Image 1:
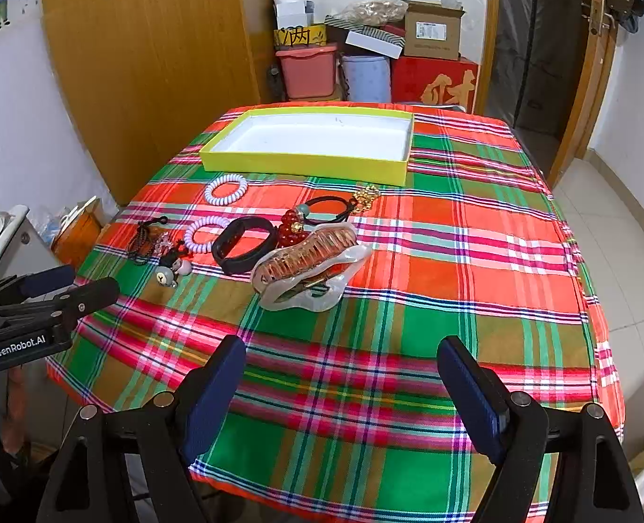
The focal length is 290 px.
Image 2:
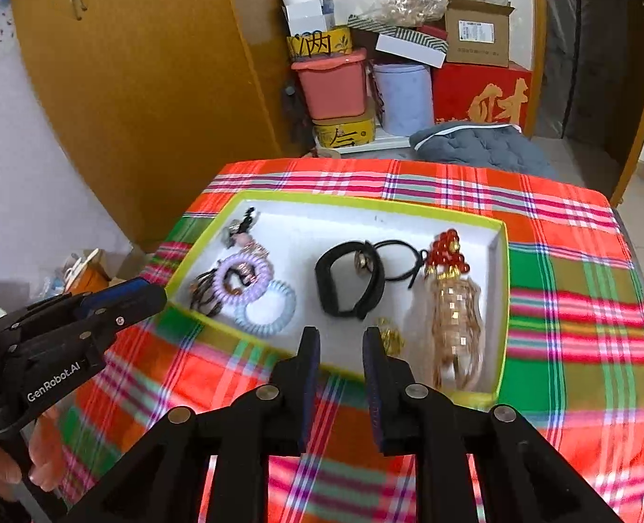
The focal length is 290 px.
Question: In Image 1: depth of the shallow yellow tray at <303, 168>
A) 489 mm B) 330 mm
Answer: B

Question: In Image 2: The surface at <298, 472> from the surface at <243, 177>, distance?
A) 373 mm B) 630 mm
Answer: A

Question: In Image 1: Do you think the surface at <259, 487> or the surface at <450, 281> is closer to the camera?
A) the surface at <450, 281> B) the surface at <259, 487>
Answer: B

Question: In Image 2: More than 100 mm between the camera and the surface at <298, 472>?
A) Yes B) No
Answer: A

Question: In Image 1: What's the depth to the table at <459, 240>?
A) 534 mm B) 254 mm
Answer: B

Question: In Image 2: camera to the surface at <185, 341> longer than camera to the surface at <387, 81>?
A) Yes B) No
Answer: B

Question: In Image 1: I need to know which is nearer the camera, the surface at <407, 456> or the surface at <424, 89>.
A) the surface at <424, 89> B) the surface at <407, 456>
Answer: B

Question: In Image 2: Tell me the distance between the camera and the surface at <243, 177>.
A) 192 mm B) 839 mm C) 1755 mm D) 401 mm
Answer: D

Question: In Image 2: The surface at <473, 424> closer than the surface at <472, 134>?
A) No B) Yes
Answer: B

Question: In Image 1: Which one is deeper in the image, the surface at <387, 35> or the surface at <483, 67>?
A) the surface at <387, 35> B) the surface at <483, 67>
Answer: B

